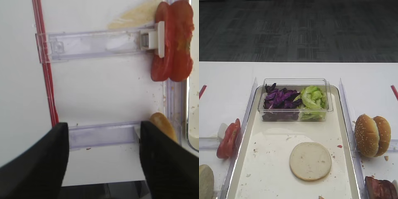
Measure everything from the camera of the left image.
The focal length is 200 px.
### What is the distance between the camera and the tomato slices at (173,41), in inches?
roughly 8.8 in

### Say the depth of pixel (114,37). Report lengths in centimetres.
roughly 26.5 cm

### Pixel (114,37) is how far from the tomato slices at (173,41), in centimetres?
roughly 7.8 cm

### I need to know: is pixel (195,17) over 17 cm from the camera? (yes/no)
yes

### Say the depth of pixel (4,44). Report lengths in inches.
roughly 10.5 in

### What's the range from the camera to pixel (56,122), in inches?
roughly 11.9 in

